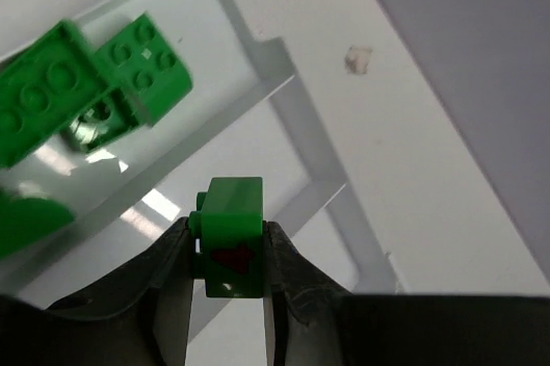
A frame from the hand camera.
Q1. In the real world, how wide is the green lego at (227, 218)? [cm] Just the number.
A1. 2.1

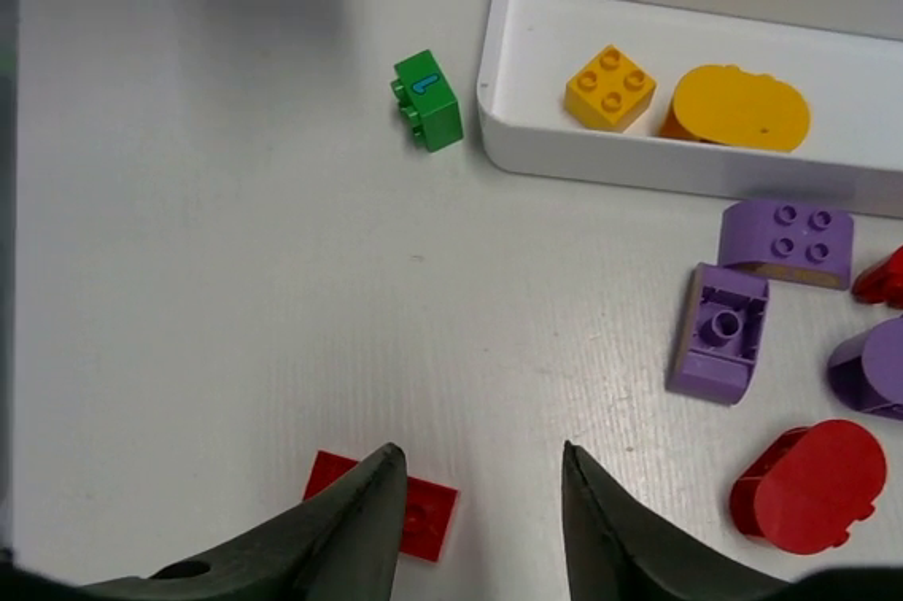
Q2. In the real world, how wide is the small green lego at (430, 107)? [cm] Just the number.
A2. 2.5

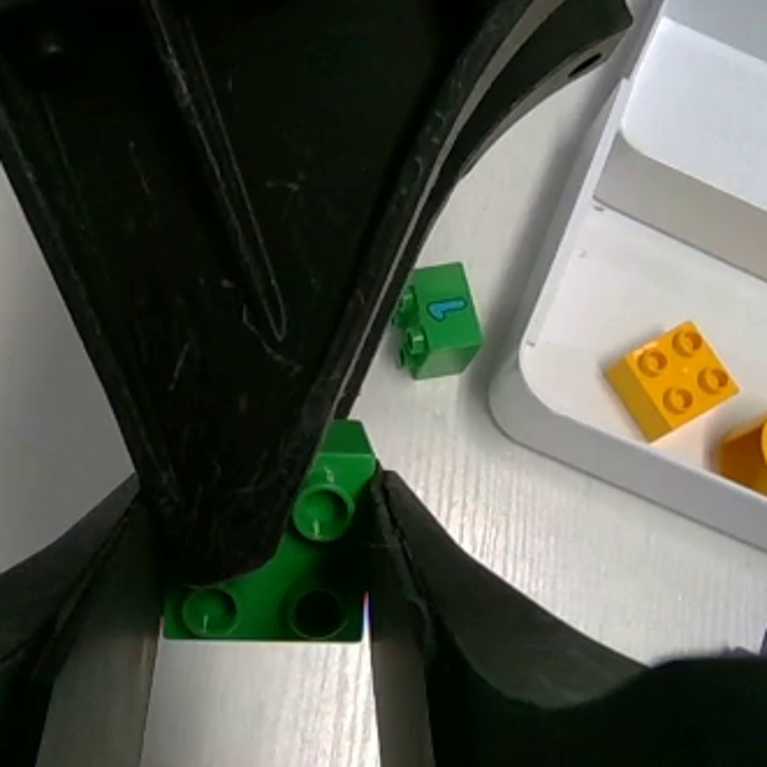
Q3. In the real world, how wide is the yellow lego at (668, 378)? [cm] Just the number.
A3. 3.6

